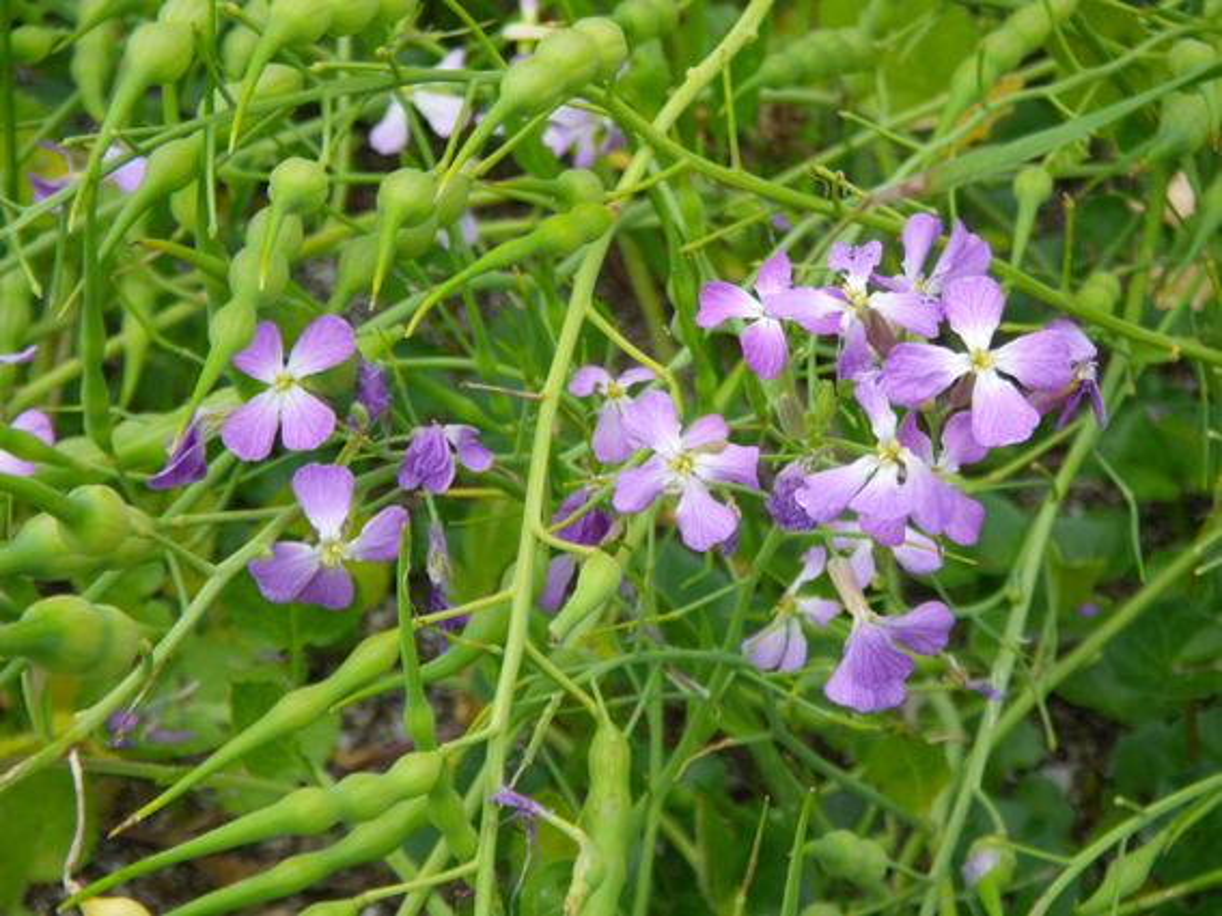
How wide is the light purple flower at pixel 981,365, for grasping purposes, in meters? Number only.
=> 0.024
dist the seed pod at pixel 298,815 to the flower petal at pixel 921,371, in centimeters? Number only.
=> 10.1
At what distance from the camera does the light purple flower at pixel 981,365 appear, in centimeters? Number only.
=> 24.1
